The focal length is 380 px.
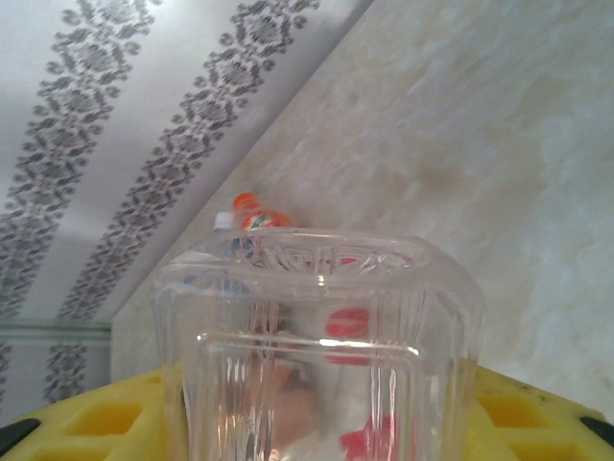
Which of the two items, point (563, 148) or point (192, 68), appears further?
point (192, 68)

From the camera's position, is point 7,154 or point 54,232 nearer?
point 7,154

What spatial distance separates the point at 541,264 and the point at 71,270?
2.348ft

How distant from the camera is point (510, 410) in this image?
7.0 cm

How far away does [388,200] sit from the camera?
321mm

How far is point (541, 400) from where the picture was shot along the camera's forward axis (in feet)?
0.23

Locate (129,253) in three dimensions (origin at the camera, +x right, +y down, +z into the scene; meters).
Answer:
(-0.314, 0.033, 0.665)

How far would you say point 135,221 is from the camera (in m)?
0.60

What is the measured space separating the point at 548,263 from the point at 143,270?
0.68m

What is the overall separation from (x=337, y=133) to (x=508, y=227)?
0.660 feet

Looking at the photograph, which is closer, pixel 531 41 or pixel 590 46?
pixel 590 46

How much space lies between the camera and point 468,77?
28.5cm

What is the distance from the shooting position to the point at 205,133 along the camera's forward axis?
496 mm

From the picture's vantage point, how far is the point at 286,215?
42.4 cm

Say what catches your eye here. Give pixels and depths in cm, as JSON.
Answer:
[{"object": "orange-capped bottle", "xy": [251, 213], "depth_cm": 38.4}]

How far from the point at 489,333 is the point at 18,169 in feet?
1.82

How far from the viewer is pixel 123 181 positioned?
0.53 metres

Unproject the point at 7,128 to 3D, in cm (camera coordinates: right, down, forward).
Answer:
(-34.1, -12.1, 42.4)
